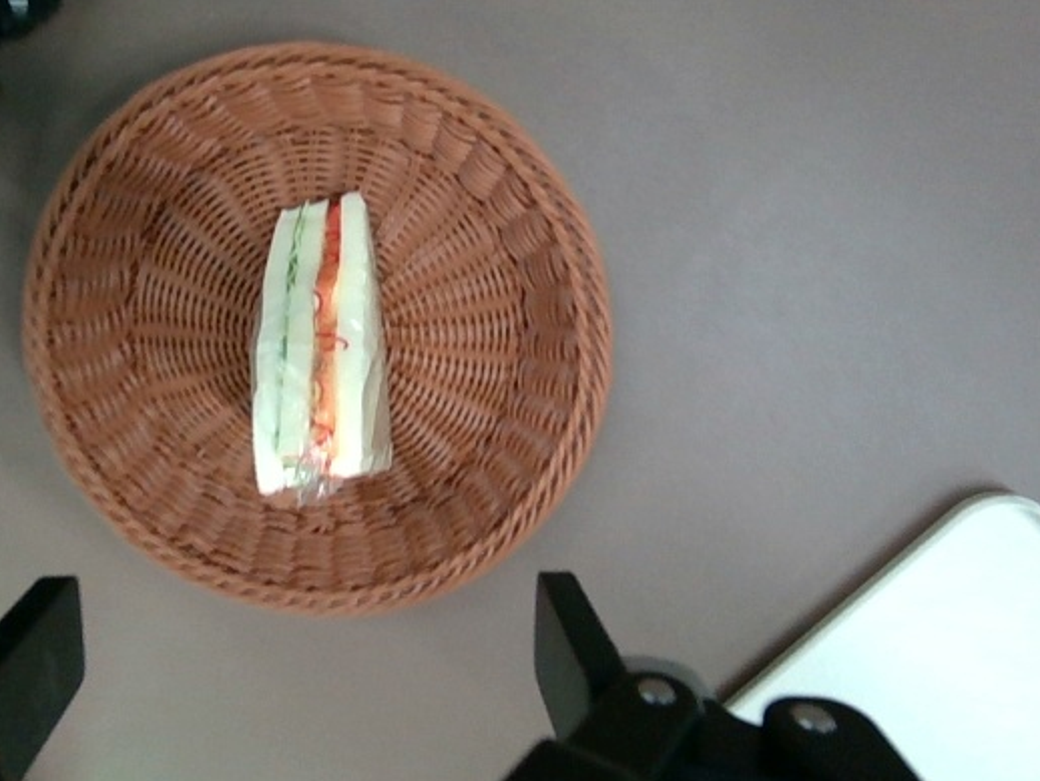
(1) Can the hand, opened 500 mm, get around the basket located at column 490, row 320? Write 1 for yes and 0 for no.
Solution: 1
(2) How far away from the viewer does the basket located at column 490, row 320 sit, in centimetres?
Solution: 42.0 cm.
